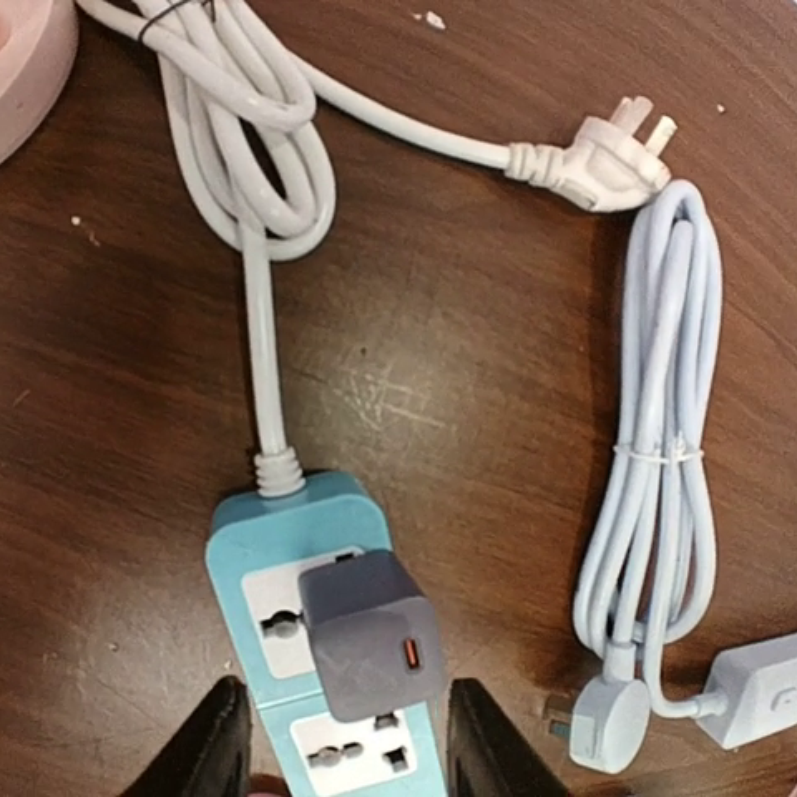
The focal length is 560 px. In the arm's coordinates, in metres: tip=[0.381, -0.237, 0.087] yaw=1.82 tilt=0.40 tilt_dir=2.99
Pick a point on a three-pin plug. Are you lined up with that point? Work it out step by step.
Three-pin plug: at (603, 158)
Spot straight below the gripper: (334, 658)
Offset right in the image: about 0.092 m
Offset up in the image: about 0.133 m
Image right, in the arm's axes = (cos(yaw), sin(yaw)) = (cos(1.82), sin(1.82)) = (-0.247, 0.969)
Image up, in the arm's axes = (-sin(yaw), cos(yaw)) = (-0.969, -0.247)
Move = offset right * image right + offset up * image up = 0.092 * (-0.247, 0.969) + 0.133 * (-0.969, -0.247) = (-0.152, 0.056) m
New position = tip + move = (0.381, -0.237) + (-0.152, 0.056) = (0.229, -0.181) m
Distance to move = sqrt((-0.152)^2 + 0.056^2) = 0.162 m
Lined up (within 0.02 m)? 0.162 >= 0.02, so no
